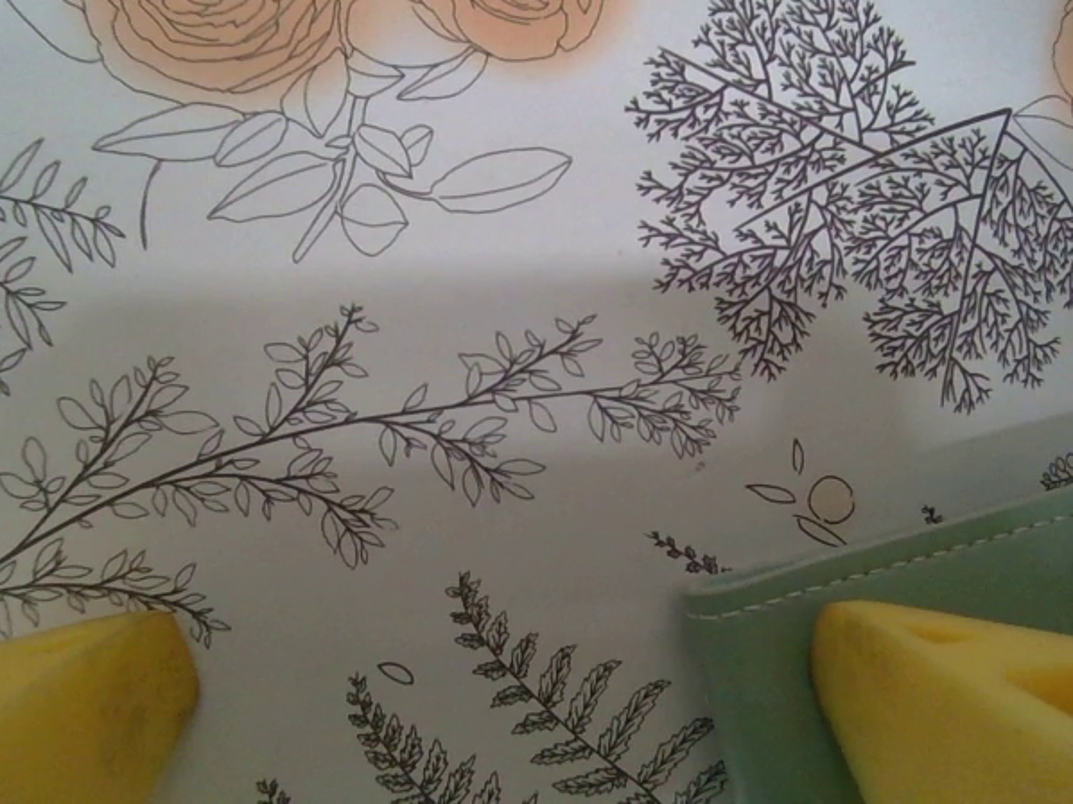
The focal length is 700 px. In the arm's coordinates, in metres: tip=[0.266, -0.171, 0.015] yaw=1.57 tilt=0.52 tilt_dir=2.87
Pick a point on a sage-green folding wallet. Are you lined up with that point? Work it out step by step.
Sage-green folding wallet: at (998, 566)
Where the gripper would land: (513, 620)
Offset right in the image ≈ 0.065 m
Offset up in the image ≈ 0.007 m
Image right, in the arm's axes = (cos(yaw), sin(yaw)) = (cos(1.57), sin(1.57)) = (0.001, 1.000)
Image up, in the arm's axes = (-sin(yaw), cos(yaw)) = (-1.000, 0.001)
Move = offset right · image right + offset up · image up = 0.065 · (0.001, 1.000) + 0.007 · (-1.000, 0.001) = (-0.007, 0.065) m
Goal = tip + move = (0.266, -0.171) + (-0.007, 0.065) = (0.259, -0.106) m
Distance to move = √((-0.007)² + 0.065²) = 0.065 m
Lined up (within 0.02 m)? 0.065 ≥ 0.02, so no
